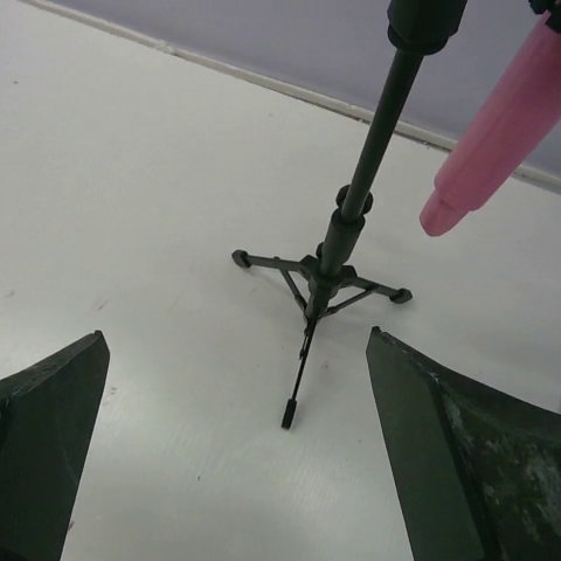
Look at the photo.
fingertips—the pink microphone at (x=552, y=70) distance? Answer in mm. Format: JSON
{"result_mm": 163}
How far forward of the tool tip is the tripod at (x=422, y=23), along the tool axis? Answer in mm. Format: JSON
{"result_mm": 76}
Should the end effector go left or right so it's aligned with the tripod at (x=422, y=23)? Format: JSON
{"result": "right"}
